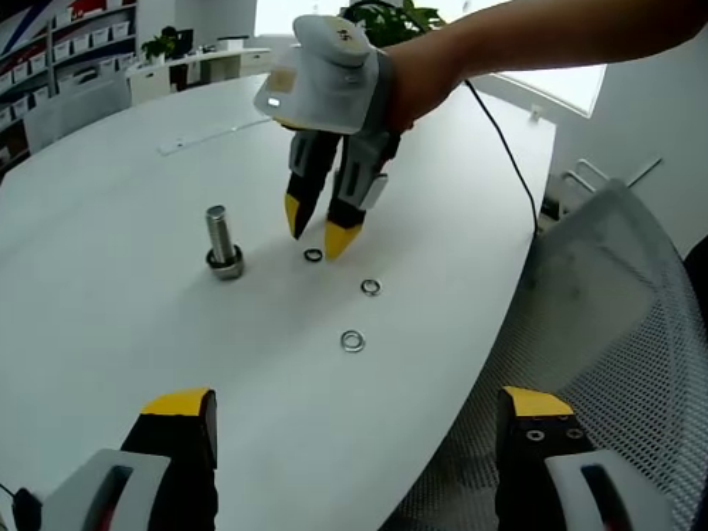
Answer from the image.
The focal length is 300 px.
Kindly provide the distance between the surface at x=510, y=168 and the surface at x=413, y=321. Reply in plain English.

Measured in 3D, the distance from the surface at x=510, y=168 to the surface at x=413, y=321 is 20.3 in.

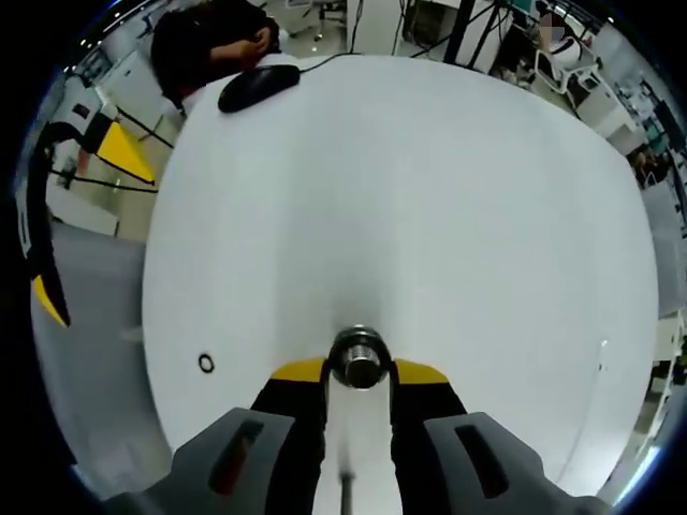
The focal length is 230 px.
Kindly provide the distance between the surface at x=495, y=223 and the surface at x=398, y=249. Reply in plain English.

Measured in 3D, the distance from the surface at x=495, y=223 to the surface at x=398, y=249 is 3.9 in.

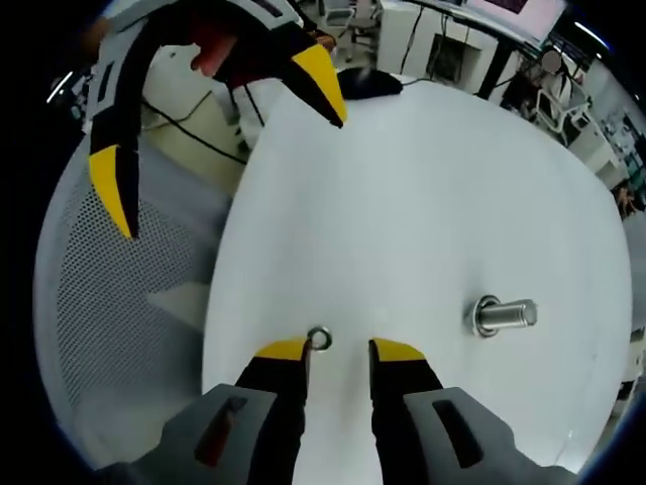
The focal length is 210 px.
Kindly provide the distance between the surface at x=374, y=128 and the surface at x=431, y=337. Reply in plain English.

Measured in 3D, the distance from the surface at x=374, y=128 to the surface at x=431, y=337 is 8.6 in.

